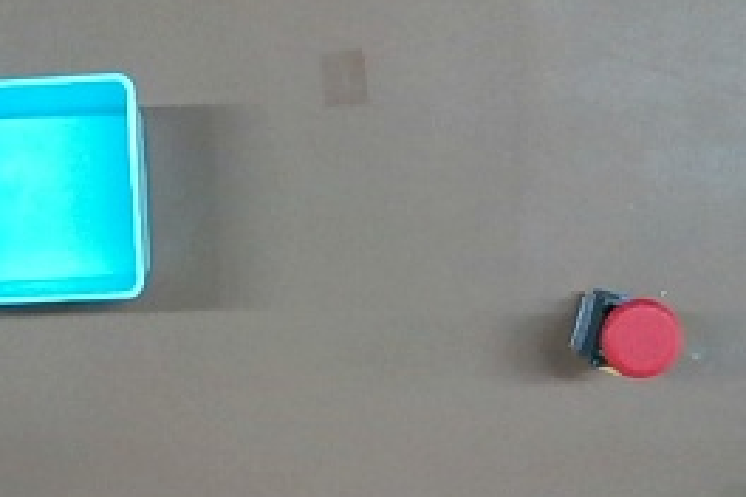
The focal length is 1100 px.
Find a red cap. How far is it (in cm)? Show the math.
Pixel: (642, 334)
Opposite edges: (600, 338), (679, 338)
Apparent size = 679 - 600 = 79 px
Real size ≈ 3.9 cm
Depth = focal length · real size / apparent size = 1100 · 3.9 / 79 = 54.3 cm
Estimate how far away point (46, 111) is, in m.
0.587
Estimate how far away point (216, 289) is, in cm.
60.1
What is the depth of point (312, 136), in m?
0.596
